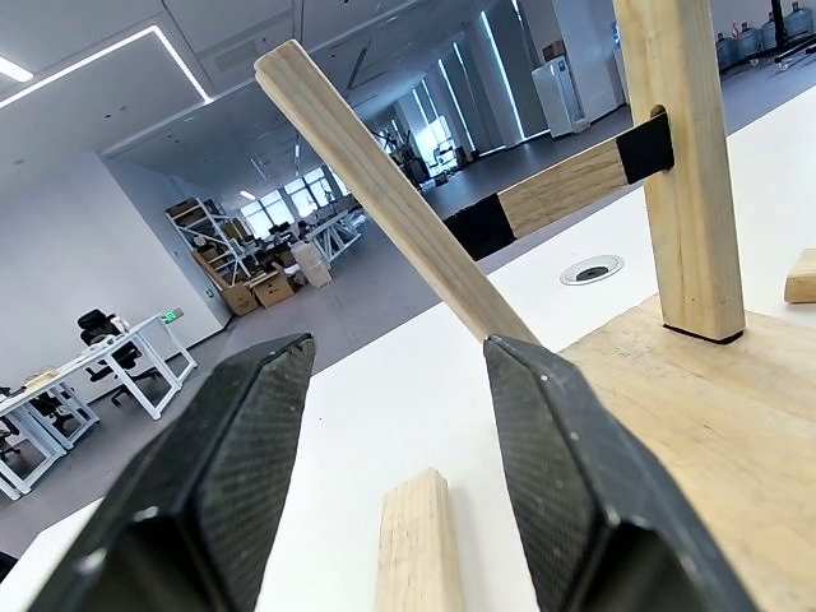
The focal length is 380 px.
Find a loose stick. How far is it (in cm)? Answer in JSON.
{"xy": [416, 547], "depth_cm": 18.0}
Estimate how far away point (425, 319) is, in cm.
47.7
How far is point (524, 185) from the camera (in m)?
0.180
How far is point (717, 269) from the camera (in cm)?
19.0
